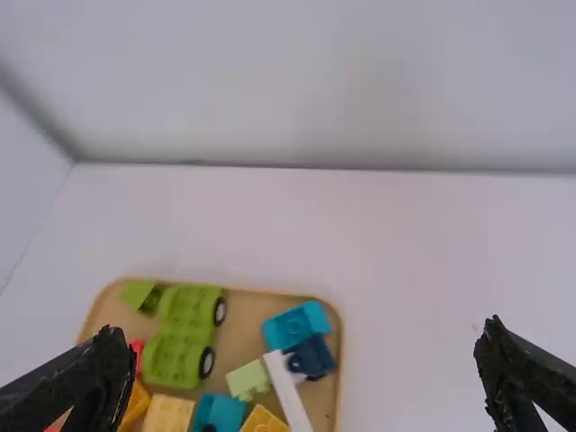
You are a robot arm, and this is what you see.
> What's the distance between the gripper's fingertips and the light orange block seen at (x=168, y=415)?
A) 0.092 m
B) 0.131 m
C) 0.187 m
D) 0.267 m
D
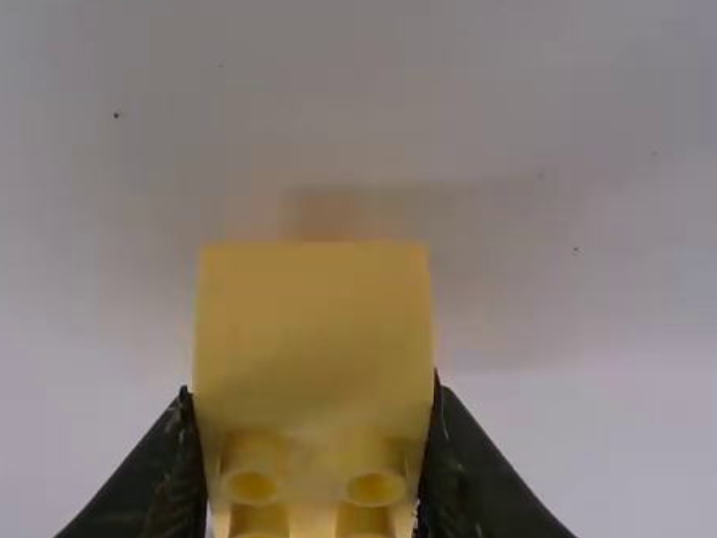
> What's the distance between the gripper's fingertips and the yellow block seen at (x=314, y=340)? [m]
0.019 m
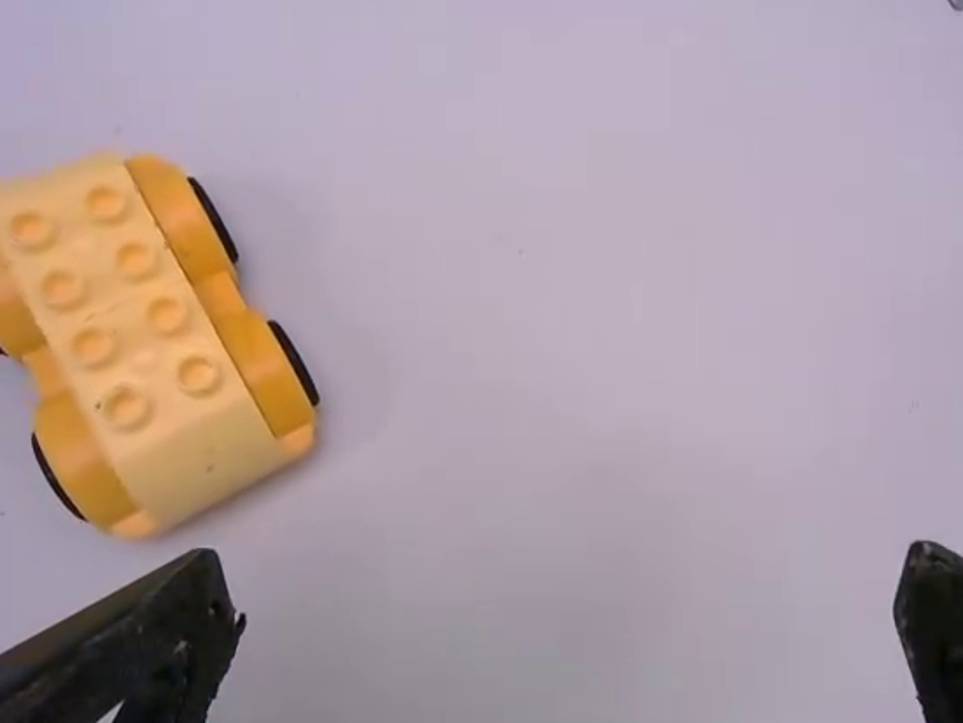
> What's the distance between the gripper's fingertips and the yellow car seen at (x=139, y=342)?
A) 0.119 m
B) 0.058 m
A
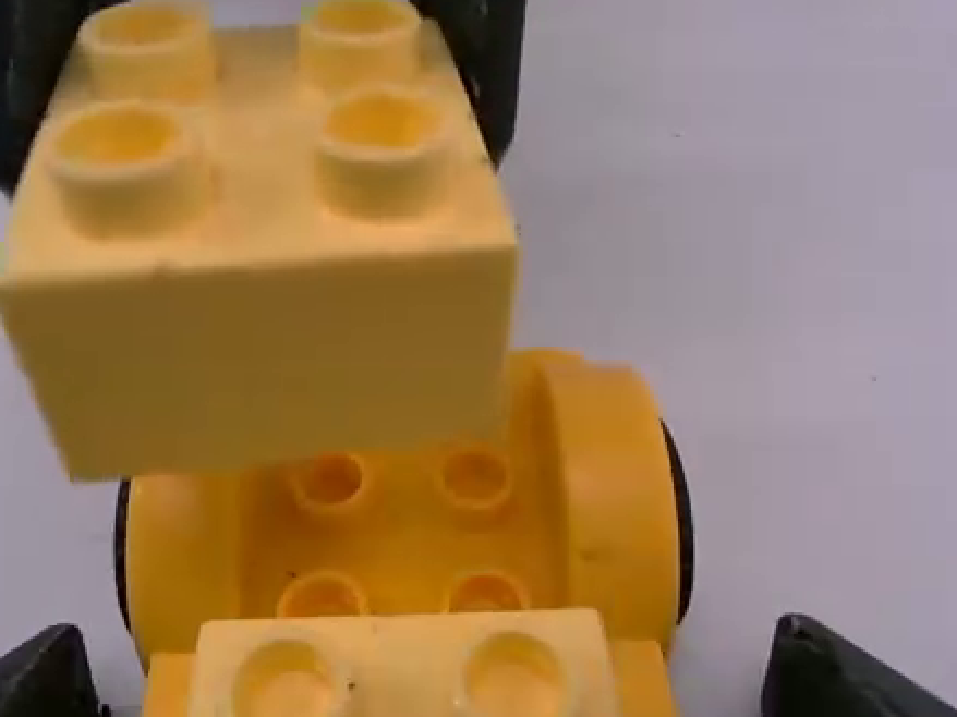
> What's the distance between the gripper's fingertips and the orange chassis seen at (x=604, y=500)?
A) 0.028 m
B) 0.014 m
A
